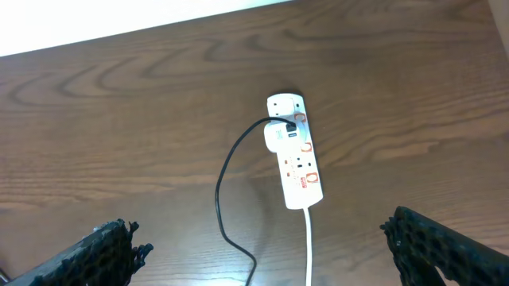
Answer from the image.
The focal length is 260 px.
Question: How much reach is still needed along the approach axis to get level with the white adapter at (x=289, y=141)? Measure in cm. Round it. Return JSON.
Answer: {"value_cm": 32}

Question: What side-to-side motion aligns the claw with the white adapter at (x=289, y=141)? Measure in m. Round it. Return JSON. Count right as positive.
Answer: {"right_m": 0.06}

